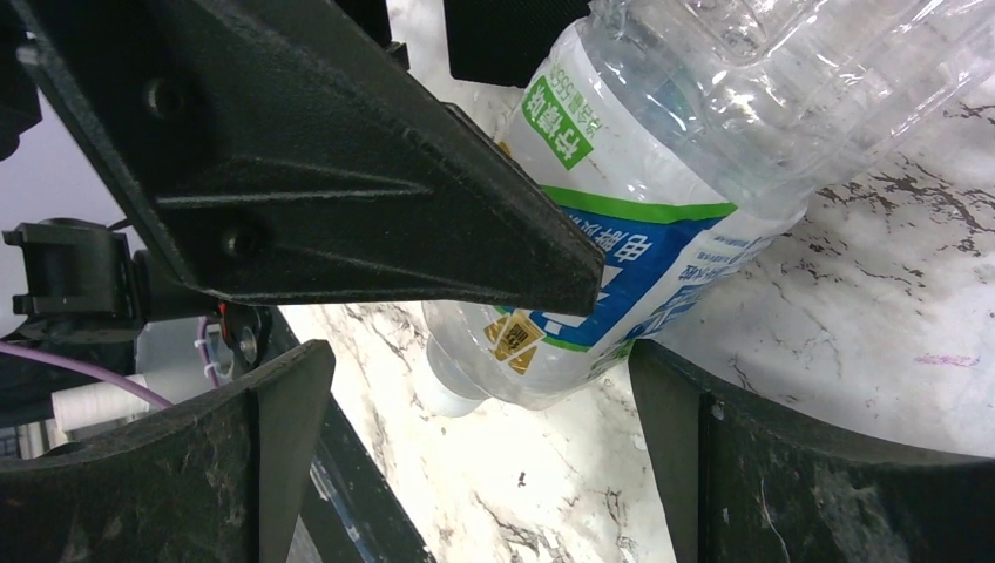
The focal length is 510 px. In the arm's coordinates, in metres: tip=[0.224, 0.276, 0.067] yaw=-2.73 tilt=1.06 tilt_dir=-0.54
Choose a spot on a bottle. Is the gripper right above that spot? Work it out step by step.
Bottle: at (710, 106)
Spot straight below the gripper: (478, 347)
Offset right in the image ≈ 0.066 m
Offset up in the image ≈ 0.057 m
Image right, in the arm's axes = (cos(yaw), sin(yaw)) = (cos(-2.73), sin(-2.73)) = (-0.916, -0.400)
Image up, in the arm's axes = (-sin(yaw), cos(yaw)) = (0.400, -0.916)
Move = offset right · image right + offset up · image up = 0.066 · (-0.916, -0.400) + 0.057 · (0.400, -0.916) = (-0.038, -0.079) m
Goal = tip + move = (0.224, 0.276) + (-0.038, -0.079) = (0.186, 0.197) m
Length of the move = √((-0.038)² + (-0.079)²) = 0.088 m
Lined up (within 0.02 m)? 0.088 ≥ 0.02, so no
